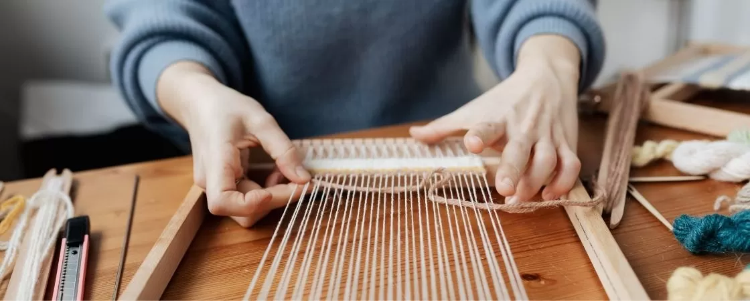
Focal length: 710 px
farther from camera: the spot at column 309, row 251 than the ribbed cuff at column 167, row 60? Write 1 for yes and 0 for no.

0

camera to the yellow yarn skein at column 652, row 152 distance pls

The yellow yarn skein at column 652, row 152 sits about 670 mm away.

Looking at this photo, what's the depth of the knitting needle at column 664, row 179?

Depth: 640 mm.

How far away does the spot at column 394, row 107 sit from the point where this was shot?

It's about 929 mm away.

